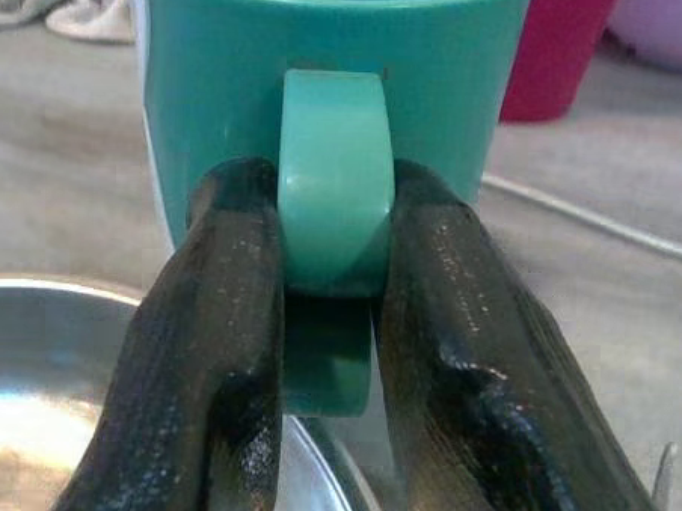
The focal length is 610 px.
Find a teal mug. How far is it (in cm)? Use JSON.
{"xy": [335, 44], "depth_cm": 9.5}
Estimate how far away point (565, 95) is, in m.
0.281
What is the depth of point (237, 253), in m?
0.067
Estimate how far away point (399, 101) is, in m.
0.105
